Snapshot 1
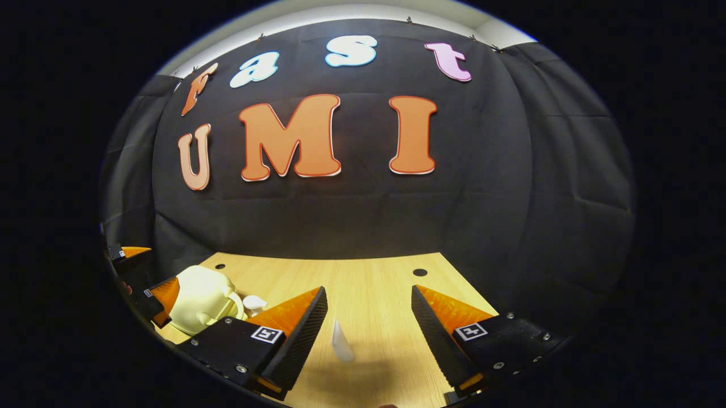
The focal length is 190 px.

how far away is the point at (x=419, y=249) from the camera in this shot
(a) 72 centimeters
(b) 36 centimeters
a

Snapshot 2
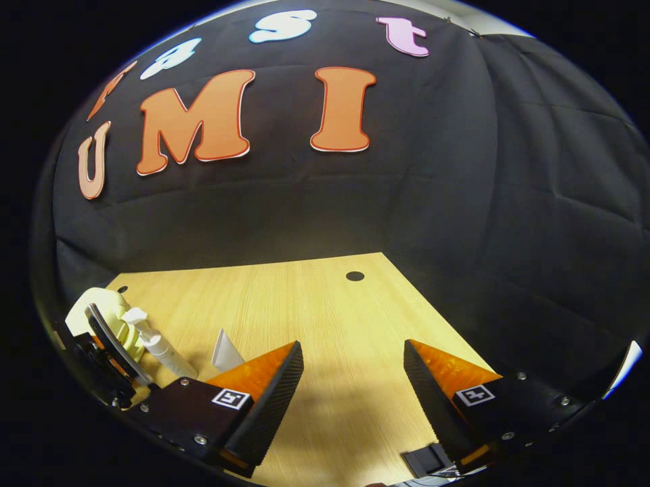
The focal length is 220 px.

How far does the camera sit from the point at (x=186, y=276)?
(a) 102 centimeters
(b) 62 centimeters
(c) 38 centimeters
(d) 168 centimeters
b

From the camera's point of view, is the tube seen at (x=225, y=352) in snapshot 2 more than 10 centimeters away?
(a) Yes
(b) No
a

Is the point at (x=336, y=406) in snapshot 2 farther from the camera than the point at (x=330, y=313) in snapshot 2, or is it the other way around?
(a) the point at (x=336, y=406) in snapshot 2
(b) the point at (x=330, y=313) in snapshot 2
b

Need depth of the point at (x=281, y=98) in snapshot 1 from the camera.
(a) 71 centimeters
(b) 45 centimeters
b

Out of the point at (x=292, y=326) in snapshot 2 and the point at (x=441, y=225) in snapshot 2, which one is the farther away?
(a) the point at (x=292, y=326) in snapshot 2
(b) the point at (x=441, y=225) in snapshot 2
b

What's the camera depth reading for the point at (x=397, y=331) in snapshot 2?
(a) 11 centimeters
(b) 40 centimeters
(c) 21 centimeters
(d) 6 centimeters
b

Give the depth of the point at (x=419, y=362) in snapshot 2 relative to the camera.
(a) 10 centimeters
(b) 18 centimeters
a

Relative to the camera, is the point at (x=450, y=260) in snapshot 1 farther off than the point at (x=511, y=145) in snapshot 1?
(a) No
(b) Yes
b

